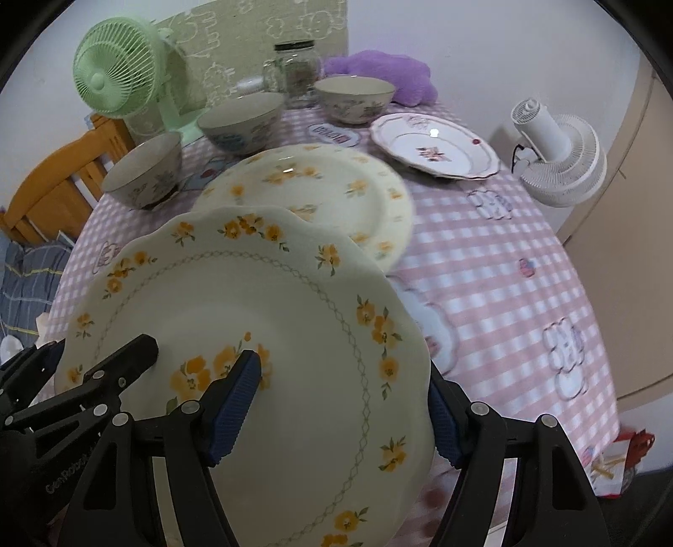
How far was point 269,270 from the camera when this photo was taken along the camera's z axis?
0.450 feet

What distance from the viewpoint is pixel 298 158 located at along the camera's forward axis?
25.7cm

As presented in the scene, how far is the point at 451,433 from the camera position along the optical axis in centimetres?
6.8

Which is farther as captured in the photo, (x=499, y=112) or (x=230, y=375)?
(x=499, y=112)

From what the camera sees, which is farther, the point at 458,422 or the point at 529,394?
the point at 529,394

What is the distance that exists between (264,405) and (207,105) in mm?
626

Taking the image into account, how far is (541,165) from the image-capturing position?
43.4cm

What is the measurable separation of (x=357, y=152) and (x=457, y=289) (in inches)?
6.79

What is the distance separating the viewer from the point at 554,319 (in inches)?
7.19

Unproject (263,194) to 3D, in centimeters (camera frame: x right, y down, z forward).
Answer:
(-7.4, -9.9, 25.1)

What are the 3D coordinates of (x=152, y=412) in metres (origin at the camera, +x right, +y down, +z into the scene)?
(-0.102, 0.070, 0.107)

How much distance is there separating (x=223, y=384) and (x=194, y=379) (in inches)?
1.89

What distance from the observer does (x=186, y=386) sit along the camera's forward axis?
4.55 inches

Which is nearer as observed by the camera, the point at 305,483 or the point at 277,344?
the point at 305,483

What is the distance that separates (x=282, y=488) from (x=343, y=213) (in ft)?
0.72

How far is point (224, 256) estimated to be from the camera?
0.14m

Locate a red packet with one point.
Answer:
[631, 454]

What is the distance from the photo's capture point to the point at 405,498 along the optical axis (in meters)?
0.07
